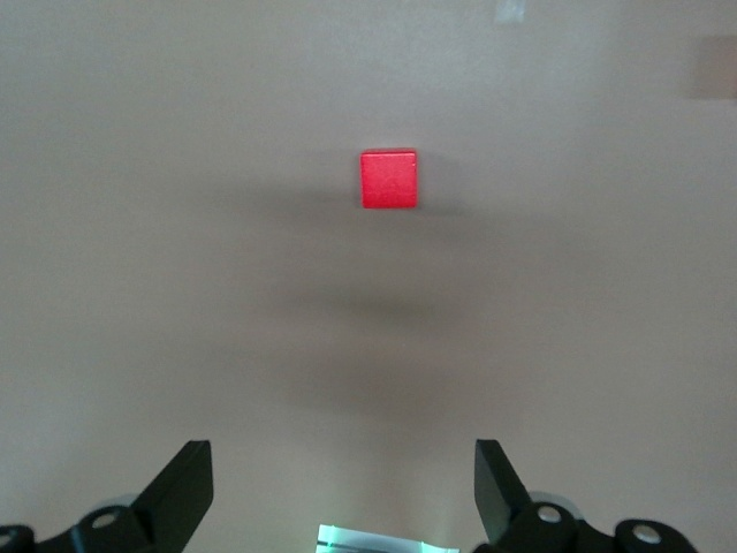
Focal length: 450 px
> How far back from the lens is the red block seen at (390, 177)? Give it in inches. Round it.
16
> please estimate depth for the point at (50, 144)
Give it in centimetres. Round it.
45
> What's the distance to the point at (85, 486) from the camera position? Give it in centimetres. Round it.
62
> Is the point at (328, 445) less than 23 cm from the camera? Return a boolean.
False
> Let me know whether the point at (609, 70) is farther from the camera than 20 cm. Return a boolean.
True
